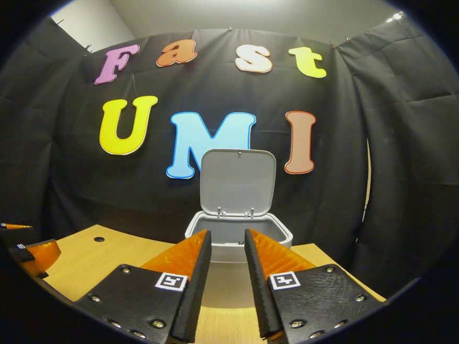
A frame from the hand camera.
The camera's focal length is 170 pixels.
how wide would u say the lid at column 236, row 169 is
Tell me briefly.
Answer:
Something like 19.1 cm.
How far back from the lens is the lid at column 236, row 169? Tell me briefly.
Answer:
Looks like 41.2 cm.
